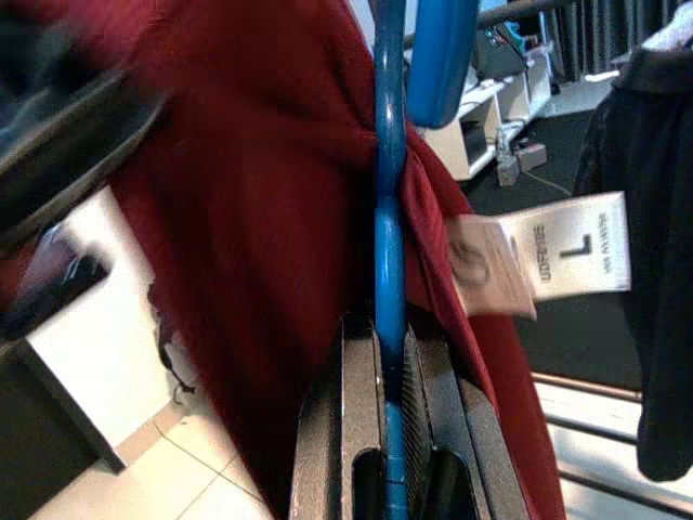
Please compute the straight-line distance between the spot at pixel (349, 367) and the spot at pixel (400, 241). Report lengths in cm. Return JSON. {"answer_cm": 3.2}
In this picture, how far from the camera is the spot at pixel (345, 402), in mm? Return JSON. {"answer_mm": 70}
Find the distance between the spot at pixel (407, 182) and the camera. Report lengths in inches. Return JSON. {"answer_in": 3.8}
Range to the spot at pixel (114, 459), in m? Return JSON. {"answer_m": 1.015}
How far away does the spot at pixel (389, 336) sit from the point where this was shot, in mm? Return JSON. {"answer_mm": 87}
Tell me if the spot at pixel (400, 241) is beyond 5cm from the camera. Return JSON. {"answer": true}
